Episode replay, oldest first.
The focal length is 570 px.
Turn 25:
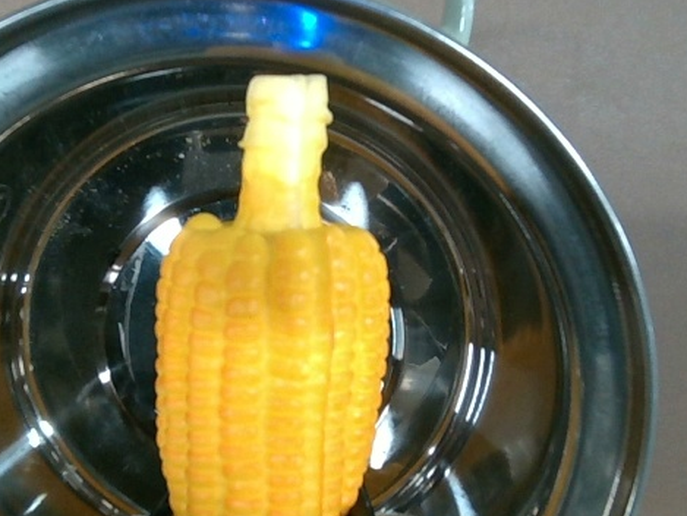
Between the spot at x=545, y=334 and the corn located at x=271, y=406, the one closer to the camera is the corn located at x=271, y=406.
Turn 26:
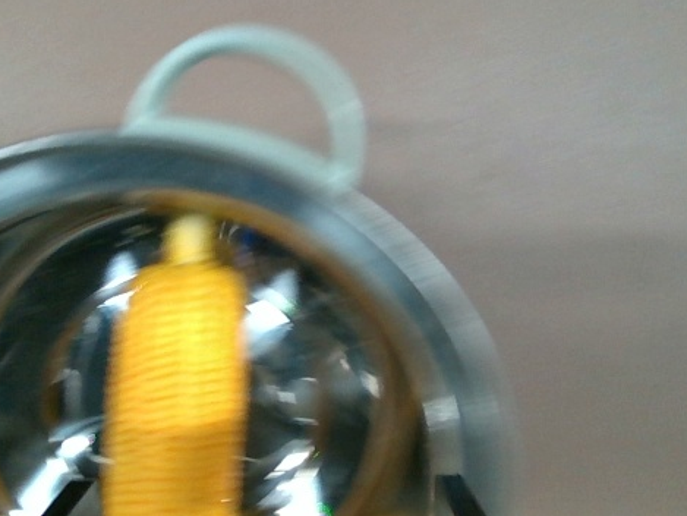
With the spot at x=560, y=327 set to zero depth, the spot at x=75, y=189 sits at -0.161 meters.
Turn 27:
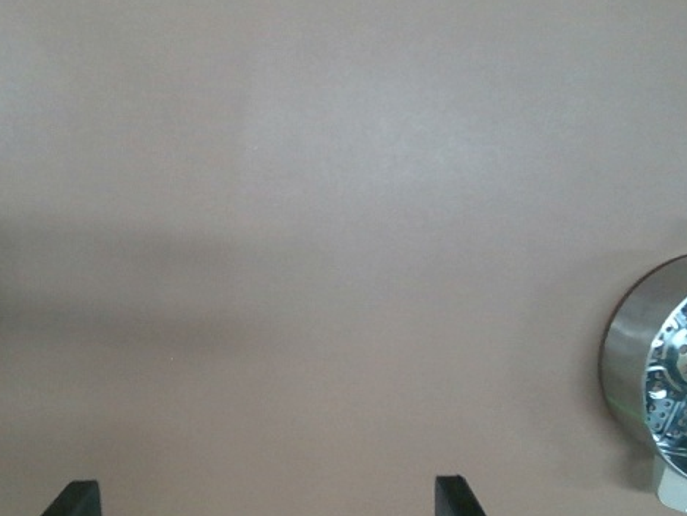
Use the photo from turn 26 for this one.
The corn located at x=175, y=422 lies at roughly 0.177 meters from the camera.
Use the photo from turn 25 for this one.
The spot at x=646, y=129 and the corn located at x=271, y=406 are 0.254 meters apart.
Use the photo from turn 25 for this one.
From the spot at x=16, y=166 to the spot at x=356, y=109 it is 0.100 meters.
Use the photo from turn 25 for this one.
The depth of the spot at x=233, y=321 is 0.107 meters.
